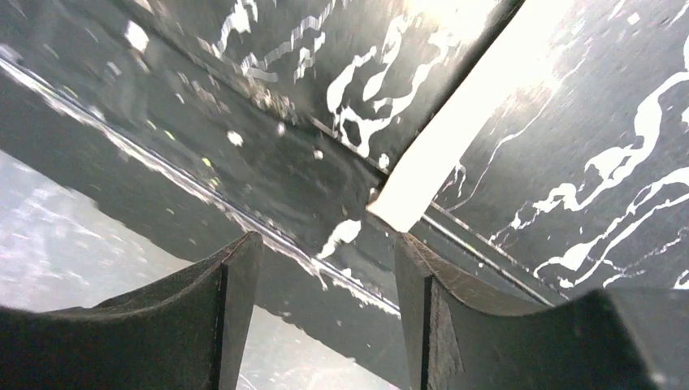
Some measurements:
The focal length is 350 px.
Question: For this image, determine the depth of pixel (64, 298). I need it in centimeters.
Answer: 25.9 cm

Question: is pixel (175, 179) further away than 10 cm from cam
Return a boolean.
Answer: true

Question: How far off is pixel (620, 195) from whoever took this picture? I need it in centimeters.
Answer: 20.4 cm

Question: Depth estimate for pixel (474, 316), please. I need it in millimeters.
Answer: 61 mm

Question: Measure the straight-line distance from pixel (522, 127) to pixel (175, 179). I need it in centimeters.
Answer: 20.8 cm

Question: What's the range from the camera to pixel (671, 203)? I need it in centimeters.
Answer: 20.3 cm

